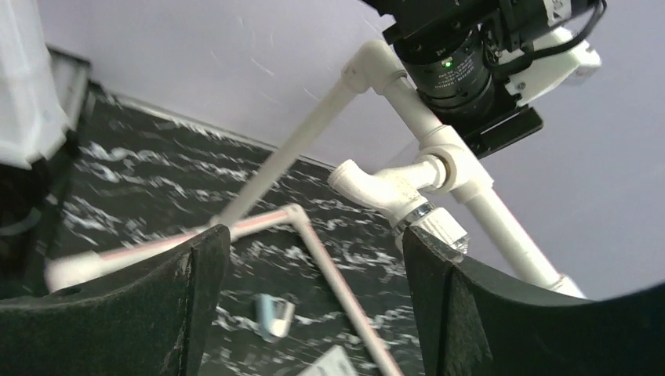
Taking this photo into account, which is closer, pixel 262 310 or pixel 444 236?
pixel 444 236

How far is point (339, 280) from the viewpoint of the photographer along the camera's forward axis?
631mm

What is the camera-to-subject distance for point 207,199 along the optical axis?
58.3 cm

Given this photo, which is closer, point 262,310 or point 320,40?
point 262,310

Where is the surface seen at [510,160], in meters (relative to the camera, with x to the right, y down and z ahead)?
(0.389, -0.067, 0.740)

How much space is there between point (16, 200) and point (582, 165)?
84.0 cm

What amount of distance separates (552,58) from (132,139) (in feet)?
1.922

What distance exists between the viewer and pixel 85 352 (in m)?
0.061

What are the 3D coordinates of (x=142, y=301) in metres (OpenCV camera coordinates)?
(-0.045, 0.026, 0.079)

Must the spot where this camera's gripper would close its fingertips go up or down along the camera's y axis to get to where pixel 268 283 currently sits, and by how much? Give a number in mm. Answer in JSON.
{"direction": "down", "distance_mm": 135}

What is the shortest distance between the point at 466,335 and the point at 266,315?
0.465m

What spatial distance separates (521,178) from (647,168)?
0.197 m

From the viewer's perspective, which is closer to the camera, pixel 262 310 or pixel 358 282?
pixel 262 310

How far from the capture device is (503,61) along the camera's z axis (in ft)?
0.924

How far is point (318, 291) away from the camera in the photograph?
0.620 m

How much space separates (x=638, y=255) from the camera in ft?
1.818

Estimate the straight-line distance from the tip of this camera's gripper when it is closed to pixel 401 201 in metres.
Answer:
0.072

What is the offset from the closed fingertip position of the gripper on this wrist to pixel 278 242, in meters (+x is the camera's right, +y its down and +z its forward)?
(-0.092, 0.076, 0.477)

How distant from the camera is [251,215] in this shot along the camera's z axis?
623mm

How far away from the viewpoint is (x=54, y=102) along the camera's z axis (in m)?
0.298

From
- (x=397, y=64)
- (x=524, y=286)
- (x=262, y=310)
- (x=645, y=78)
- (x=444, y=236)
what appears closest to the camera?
(x=524, y=286)

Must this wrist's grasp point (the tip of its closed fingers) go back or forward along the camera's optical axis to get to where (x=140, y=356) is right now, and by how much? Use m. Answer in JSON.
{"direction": "back", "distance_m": 0.070}

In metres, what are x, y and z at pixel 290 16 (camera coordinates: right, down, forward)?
(-0.076, -0.311, 0.601)

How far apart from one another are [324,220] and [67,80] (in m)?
0.519

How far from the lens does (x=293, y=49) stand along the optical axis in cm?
65.5

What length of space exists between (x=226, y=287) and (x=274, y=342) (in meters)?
0.111

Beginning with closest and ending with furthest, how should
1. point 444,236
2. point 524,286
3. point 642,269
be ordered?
point 524,286 → point 444,236 → point 642,269
